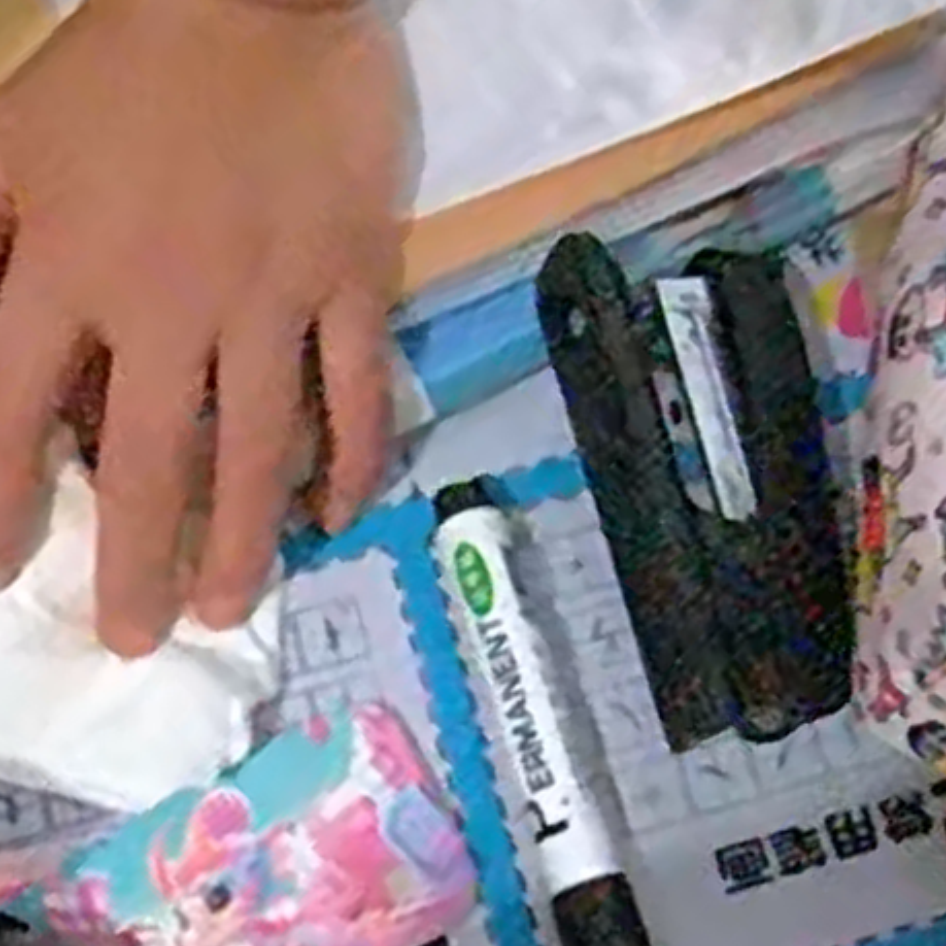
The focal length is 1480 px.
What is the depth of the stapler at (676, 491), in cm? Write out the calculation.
Edges: (600, 241), (753, 743)
Physical size: about 12.0 cm
Apparent size = sqrt((753 - 600)^2 + (743 - 241)^2) = 525 px
Distance from the camera = focal length * physical size / apparent size = 1480 * 12.0 / 525 = 33.8 cm
